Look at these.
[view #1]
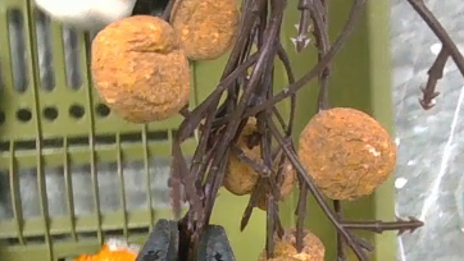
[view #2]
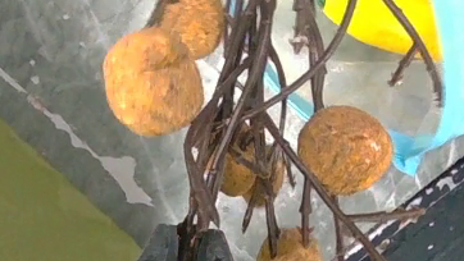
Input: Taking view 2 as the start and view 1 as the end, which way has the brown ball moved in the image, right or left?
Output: left
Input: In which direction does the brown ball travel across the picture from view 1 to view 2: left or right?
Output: right
